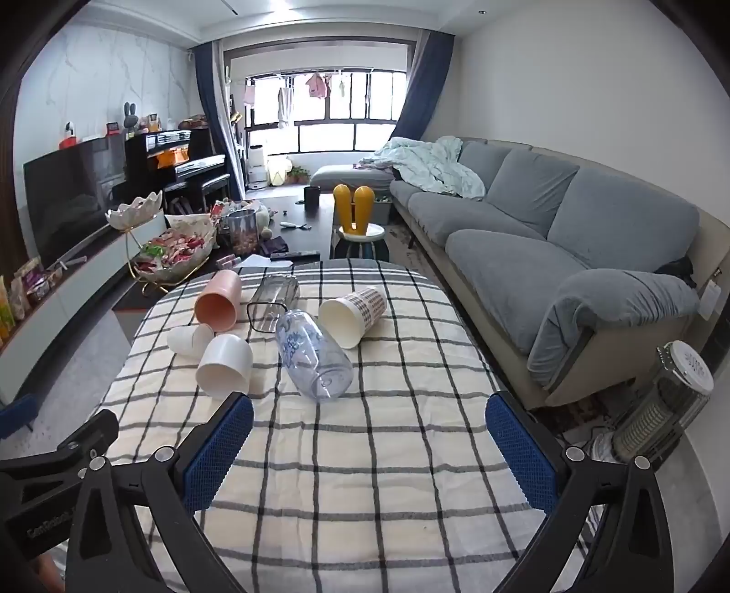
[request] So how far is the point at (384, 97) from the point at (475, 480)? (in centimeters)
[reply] It's about 496.5 cm.
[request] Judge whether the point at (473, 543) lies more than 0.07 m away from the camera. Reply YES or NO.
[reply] YES
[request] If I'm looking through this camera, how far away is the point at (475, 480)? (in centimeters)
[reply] The depth is 23.6 cm.
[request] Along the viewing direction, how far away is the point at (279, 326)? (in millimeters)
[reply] It's about 350 mm away.
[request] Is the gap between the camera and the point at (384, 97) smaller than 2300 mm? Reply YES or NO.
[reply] NO
